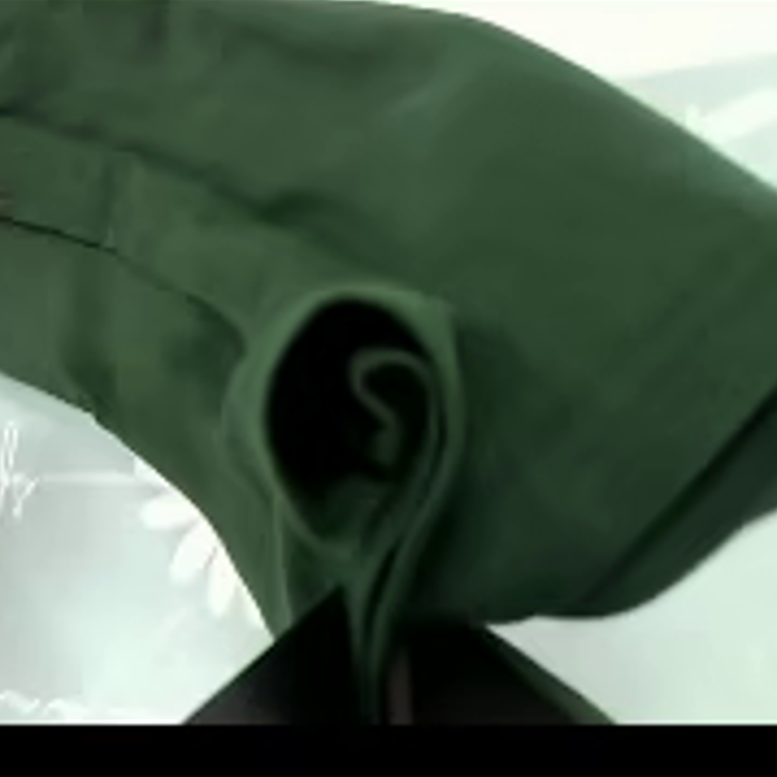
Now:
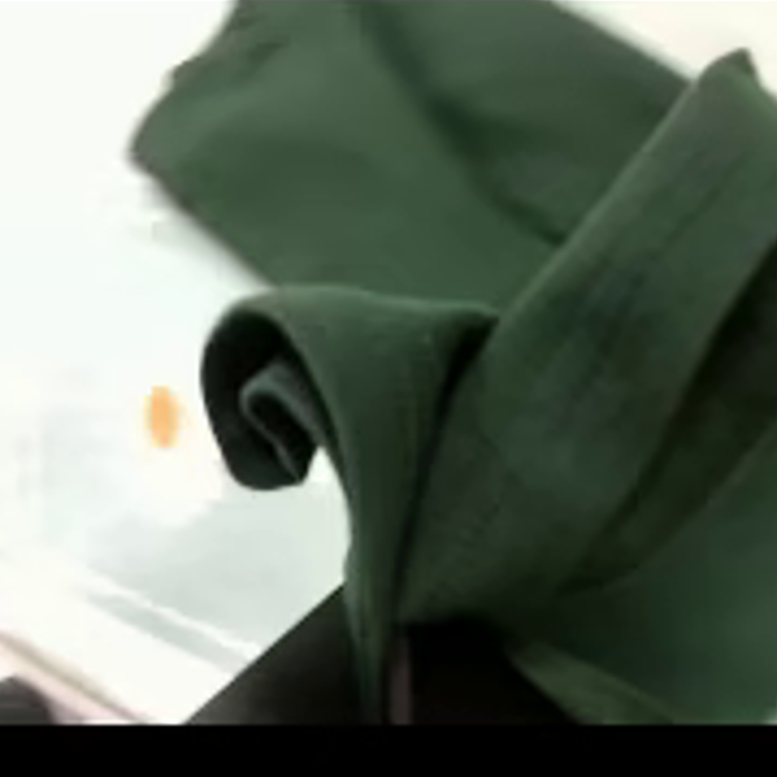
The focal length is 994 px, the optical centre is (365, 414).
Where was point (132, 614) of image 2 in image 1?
out of view
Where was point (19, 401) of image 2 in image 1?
out of view
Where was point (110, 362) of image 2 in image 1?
out of view
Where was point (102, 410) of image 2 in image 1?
out of view
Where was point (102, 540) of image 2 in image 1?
out of view
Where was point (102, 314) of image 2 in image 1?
out of view
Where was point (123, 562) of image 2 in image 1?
out of view
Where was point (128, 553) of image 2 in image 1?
out of view
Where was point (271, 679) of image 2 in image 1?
on the gripper
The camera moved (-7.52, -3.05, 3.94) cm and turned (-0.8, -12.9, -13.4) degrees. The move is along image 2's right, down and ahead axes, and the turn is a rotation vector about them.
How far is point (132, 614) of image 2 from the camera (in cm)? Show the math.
Match in image 1: out of view, so can't triangulate
Depth: about 59.7 cm
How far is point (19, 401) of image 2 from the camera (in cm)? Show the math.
Match in image 1: out of view, so can't triangulate
Depth: about 65.7 cm
